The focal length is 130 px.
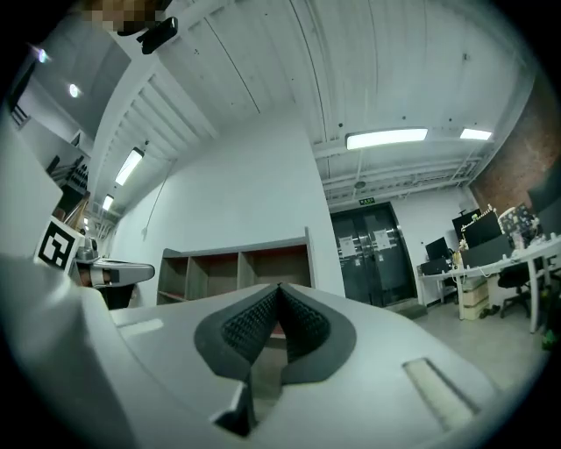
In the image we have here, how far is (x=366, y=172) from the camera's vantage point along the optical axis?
6.569 ft

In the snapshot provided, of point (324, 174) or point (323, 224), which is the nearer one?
point (323, 224)

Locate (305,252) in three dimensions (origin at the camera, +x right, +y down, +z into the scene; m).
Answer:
(0.096, 0.119, 0.500)

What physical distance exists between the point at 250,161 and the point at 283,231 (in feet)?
1.997

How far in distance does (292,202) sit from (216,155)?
3.270 feet

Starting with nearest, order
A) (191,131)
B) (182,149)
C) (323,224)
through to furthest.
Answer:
1. (323,224)
2. (191,131)
3. (182,149)

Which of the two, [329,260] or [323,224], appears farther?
[323,224]

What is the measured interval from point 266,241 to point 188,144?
6.609ft

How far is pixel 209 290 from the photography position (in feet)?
1.928

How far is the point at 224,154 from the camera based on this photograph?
1.082m

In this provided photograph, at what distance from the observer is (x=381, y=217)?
272.6cm

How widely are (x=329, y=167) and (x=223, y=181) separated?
180.7 centimetres

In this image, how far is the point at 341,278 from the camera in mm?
438

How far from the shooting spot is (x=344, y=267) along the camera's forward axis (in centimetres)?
265.0

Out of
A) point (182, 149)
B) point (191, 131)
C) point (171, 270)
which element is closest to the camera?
point (171, 270)

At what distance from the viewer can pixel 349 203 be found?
108.65 inches

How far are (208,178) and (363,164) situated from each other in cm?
234.2

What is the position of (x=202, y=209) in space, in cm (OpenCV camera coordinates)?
(-55.4, -8.7, 86.5)

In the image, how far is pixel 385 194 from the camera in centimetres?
253.7

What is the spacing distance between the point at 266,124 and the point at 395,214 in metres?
3.276

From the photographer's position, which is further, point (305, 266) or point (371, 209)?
point (371, 209)

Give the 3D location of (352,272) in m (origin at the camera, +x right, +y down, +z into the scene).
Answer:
(1.553, 1.097, 2.547)

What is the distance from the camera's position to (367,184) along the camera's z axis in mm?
2493
